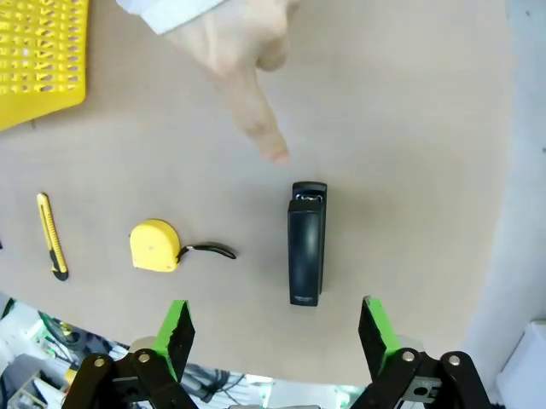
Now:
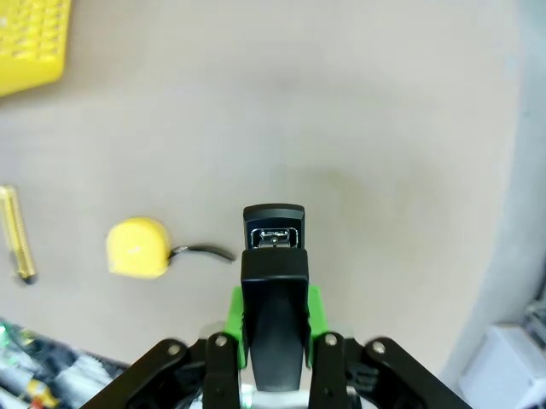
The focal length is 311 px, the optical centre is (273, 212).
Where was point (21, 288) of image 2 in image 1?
[59, 282]
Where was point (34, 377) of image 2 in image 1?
[70, 368]
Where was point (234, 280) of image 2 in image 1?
[239, 274]
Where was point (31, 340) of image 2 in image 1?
[68, 332]
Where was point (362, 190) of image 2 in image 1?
[347, 191]
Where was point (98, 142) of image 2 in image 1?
[115, 156]
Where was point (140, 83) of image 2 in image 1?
[145, 104]
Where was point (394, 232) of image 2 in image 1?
[383, 230]
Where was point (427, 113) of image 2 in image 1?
[409, 113]
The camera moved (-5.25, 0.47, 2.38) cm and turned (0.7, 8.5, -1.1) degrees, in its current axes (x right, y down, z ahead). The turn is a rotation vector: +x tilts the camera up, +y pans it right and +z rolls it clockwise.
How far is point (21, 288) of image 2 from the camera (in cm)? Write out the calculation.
Match in image 1: (59, 282)
Lens distortion: too large to triangulate
Estimated depth ≈ 34.4 cm
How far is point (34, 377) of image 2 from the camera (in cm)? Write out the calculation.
Match in image 1: (70, 368)
Lens distortion: too large to triangulate
Estimated depth ≈ 59.5 cm
